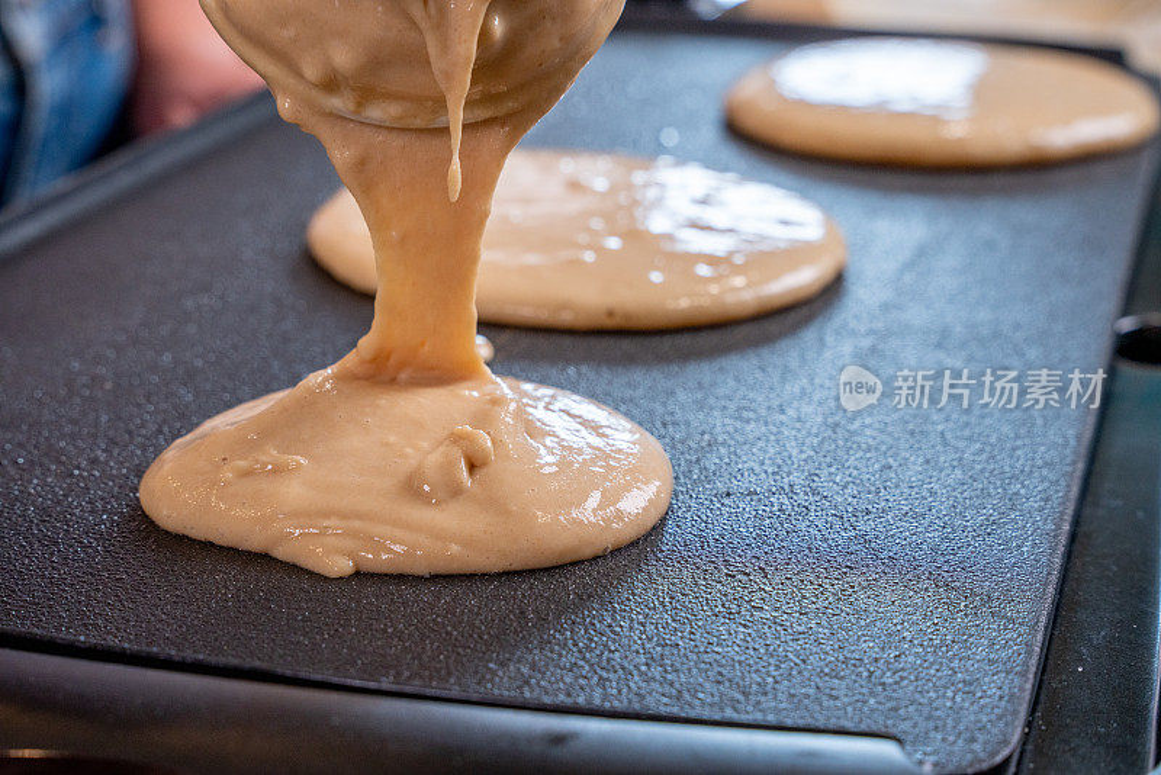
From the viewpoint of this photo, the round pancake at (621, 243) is 47 cm away.
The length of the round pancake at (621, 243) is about 12 cm.
